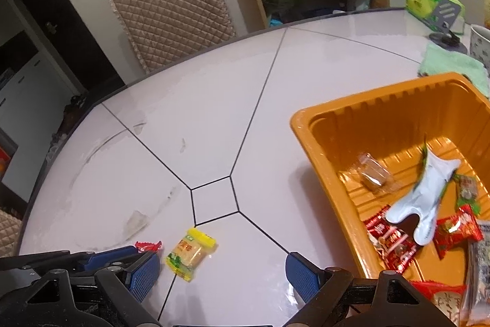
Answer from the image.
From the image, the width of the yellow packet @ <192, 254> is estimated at 26mm.
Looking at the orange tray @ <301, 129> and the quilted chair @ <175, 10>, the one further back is the quilted chair.
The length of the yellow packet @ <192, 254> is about 46mm.
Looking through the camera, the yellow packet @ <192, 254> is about 216mm away.
